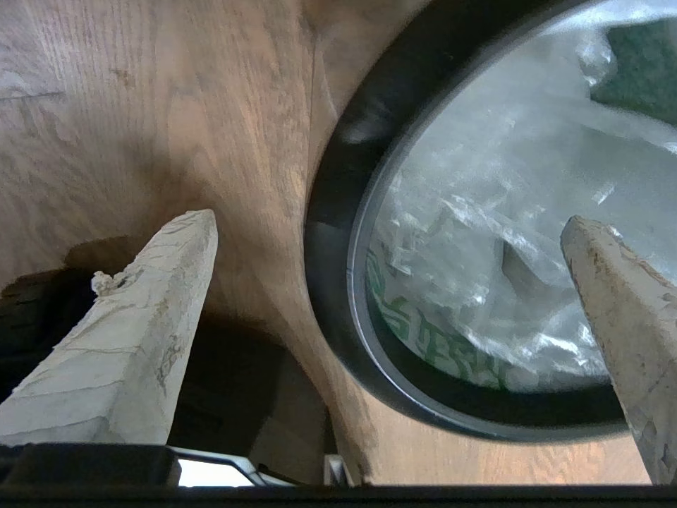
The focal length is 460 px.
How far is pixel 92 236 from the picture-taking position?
1.776 ft

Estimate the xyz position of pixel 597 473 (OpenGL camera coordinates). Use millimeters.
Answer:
(460, -390, -776)

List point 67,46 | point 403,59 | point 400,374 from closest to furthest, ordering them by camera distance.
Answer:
point 403,59, point 400,374, point 67,46

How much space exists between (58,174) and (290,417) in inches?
14.52

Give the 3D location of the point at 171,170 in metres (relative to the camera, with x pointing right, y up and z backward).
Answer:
(-0.179, 0.090, -0.493)

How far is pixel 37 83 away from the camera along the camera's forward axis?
444 millimetres

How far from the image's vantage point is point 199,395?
1.531ft

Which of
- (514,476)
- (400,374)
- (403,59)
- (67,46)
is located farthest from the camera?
(514,476)

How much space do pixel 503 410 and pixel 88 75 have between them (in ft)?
1.519

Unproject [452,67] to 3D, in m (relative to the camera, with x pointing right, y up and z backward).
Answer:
(0.029, 0.047, -0.113)

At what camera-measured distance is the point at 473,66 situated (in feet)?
0.374

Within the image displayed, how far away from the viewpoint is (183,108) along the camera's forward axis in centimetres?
45.5

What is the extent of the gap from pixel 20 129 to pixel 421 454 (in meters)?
0.715

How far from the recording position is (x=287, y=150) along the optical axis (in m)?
0.480

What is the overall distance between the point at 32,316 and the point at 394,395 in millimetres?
434

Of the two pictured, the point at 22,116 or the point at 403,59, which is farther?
the point at 22,116

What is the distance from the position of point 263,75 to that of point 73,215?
278 millimetres

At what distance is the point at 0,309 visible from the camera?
0.471 meters

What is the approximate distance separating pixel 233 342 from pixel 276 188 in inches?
8.47

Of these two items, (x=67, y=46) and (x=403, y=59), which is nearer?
(x=403, y=59)

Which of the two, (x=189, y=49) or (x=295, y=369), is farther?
(x=295, y=369)

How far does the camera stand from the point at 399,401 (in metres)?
0.184

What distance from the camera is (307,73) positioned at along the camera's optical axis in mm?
435
